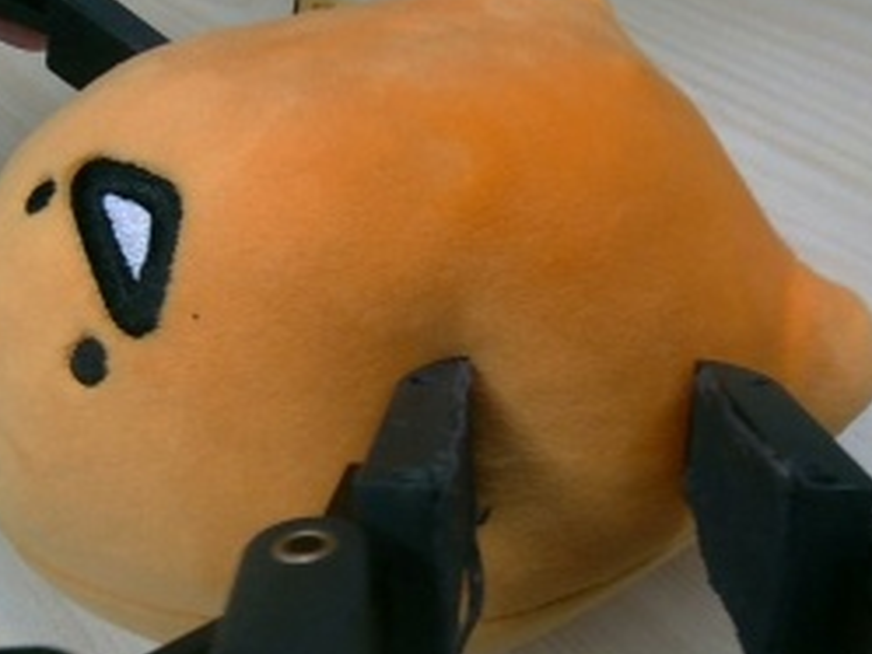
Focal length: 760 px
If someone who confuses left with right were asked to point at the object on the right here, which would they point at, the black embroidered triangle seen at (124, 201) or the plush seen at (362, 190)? the black embroidered triangle
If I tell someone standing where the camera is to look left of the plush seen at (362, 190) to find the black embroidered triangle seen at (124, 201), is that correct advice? yes
